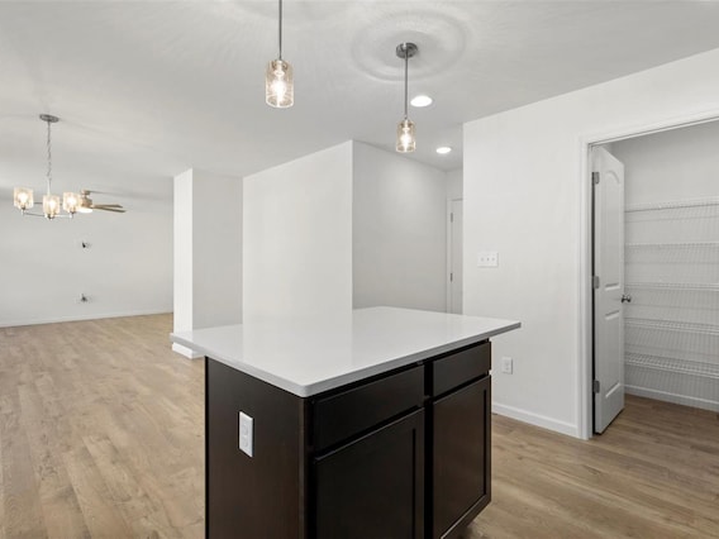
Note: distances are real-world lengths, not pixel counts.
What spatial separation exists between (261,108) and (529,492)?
3199mm

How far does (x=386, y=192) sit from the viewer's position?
415cm

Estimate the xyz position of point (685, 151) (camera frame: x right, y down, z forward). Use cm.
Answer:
(283, -103, 332)

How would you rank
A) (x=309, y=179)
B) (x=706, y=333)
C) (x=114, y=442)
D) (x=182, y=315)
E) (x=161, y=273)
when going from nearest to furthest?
(x=114, y=442) → (x=706, y=333) → (x=309, y=179) → (x=182, y=315) → (x=161, y=273)

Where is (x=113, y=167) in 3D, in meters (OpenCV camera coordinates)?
(-3.25, -1.34, 4.96)

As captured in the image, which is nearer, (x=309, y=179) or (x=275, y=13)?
(x=275, y=13)

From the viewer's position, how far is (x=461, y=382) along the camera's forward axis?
1.62m

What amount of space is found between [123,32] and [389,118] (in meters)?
1.92

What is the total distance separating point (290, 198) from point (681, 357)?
4.27 meters

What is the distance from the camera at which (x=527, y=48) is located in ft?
7.17

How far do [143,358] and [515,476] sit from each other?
4656 millimetres

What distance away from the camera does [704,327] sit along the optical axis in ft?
10.7

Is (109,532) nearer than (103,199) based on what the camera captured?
Yes

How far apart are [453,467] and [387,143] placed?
311cm

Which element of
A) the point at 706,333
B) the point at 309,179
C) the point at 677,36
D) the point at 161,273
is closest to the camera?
the point at 677,36

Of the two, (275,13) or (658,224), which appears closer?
(275,13)

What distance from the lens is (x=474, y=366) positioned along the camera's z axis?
170 cm

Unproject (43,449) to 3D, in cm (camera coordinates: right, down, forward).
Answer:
(-212, 121, 253)

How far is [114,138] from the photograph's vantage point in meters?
3.75

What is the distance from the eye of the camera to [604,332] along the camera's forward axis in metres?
2.90

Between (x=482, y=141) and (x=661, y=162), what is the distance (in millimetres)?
1692

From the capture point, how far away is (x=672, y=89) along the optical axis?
2.36 metres

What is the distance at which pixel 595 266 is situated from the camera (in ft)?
9.02
